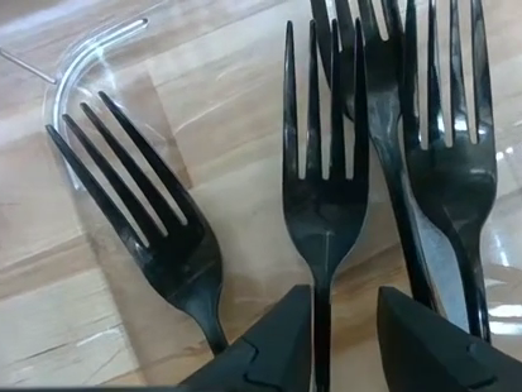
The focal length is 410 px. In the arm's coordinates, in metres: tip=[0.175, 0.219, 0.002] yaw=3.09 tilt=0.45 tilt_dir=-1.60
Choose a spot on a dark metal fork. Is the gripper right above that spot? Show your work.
Dark metal fork: pixel (451, 171)
Spot straight below the gripper: (343, 300)
Gap right in the picture ≈ 0.029 m
Gap up in the picture ≈ 0.036 m
Picture right, in the arm's axes = (cos(yaw), sin(yaw)) = (cos(3.09), sin(3.09)) = (-0.999, 0.052)
Picture up, in the arm's axes = (-sin(yaw), cos(yaw)) = (-0.052, -0.999)
Move = gap right × picture right + gap up × picture up = 0.029 × (-0.999, 0.052) + 0.036 × (-0.052, -0.999) = (-0.031, -0.034) m
Goal = tip + move = (0.175, 0.219) + (-0.031, -0.034) = (0.144, 0.185) m
Distance to move = √((-0.031)² + (-0.034)²) = 0.046 m
Lined up (within 0.02 m)? 0.046 ≥ 0.02, so no
